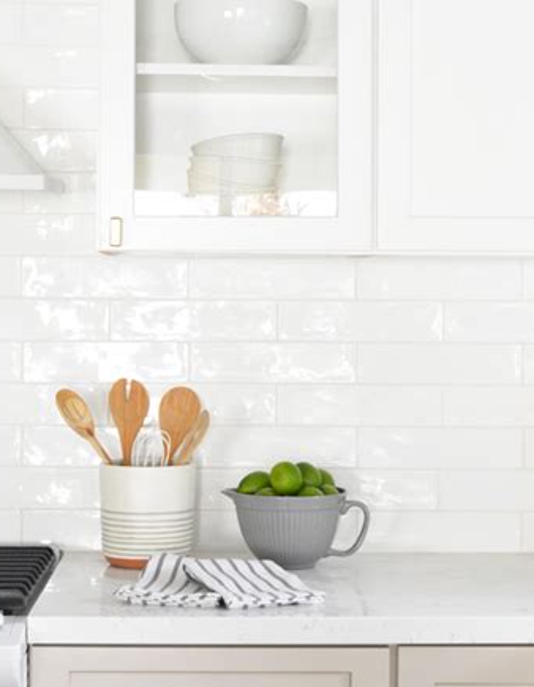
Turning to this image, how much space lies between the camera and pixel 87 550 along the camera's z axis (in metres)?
2.67

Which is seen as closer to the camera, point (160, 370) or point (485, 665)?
point (485, 665)

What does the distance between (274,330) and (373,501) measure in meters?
0.40

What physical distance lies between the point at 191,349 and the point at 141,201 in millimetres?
412

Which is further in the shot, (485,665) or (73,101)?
(73,101)

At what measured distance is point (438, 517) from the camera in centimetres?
269

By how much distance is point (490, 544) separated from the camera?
2.70 metres

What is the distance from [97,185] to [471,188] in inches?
26.7

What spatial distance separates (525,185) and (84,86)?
2.99 ft

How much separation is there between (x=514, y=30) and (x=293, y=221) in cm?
53

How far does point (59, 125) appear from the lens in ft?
8.72

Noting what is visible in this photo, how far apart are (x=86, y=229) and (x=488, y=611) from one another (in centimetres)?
112

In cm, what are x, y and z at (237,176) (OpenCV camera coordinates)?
(-5, -31, 240)

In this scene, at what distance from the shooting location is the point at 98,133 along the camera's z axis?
7.79 ft

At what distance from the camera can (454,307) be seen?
270 cm

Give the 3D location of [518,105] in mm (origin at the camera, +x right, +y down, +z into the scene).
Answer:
(457, -433, 2388)

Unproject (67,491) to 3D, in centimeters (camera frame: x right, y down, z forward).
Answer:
(-40, 30, 267)

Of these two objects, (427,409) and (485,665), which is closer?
(485,665)

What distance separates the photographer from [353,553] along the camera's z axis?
8.04ft

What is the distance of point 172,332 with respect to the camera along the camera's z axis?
2.68 metres

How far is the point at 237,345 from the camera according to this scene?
8.80 feet
